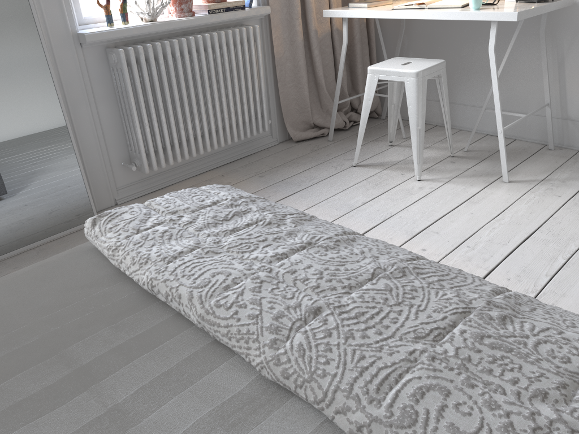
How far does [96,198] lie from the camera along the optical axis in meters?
2.45

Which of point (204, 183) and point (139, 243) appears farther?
point (204, 183)

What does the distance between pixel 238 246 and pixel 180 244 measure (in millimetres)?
109

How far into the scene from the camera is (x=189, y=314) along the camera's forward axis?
736 millimetres

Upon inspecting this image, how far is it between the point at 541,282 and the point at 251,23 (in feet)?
6.70

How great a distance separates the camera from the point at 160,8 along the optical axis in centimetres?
236

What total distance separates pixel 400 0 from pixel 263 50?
0.89m

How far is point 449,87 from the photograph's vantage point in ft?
10.4

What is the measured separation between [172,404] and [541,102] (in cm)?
282

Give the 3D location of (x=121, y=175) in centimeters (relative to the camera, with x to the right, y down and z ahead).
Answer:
(-85, -20, 254)

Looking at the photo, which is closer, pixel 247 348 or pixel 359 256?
pixel 247 348

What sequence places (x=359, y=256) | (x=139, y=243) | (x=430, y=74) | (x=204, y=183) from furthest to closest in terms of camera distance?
1. (x=204, y=183)
2. (x=430, y=74)
3. (x=139, y=243)
4. (x=359, y=256)

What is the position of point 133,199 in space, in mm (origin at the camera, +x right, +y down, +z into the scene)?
(-799, -79, 2573)

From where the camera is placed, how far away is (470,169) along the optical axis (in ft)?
8.57

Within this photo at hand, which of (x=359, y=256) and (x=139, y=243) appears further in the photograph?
(x=139, y=243)

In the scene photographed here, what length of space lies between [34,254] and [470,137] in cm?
228

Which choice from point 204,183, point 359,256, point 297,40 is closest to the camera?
point 359,256

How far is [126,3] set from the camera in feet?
7.48

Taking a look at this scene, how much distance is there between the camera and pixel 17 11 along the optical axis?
6.43ft

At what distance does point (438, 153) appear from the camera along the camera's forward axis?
2.85 meters

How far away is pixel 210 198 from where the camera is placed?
3.51 feet

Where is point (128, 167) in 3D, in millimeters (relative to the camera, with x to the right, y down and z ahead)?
(-802, -237, 2490)

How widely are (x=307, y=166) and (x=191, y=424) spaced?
230 cm
